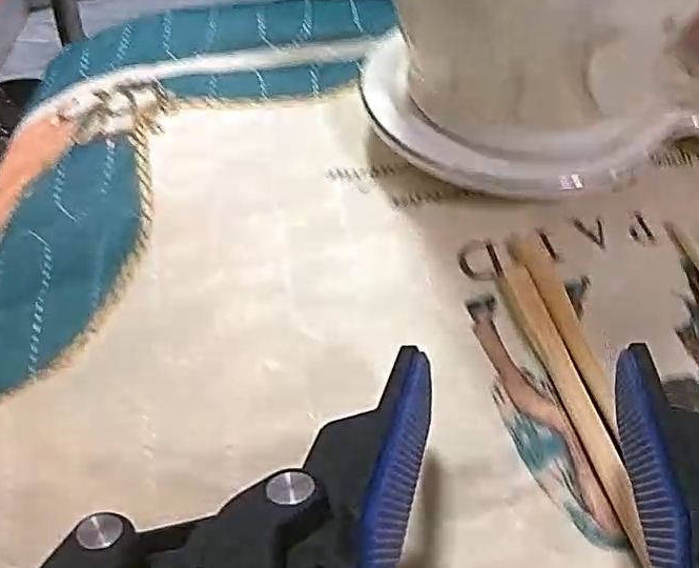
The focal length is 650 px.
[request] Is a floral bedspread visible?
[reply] no
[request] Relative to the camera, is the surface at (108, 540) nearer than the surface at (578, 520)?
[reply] yes
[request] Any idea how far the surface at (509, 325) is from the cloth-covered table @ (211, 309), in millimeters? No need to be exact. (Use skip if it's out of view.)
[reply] 77 mm
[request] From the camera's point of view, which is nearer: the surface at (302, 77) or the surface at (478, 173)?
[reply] the surface at (478, 173)
